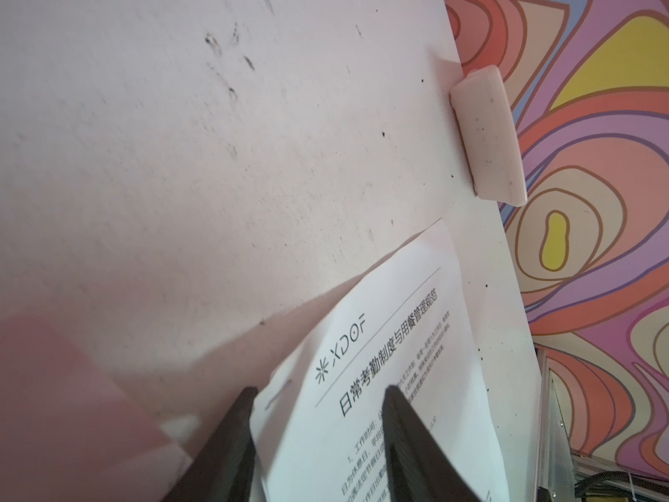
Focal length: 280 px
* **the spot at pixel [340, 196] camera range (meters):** 0.145
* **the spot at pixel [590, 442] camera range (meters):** 0.590
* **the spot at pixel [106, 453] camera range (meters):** 0.067
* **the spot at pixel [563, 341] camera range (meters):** 0.506
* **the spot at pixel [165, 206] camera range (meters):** 0.082
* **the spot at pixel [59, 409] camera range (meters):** 0.062
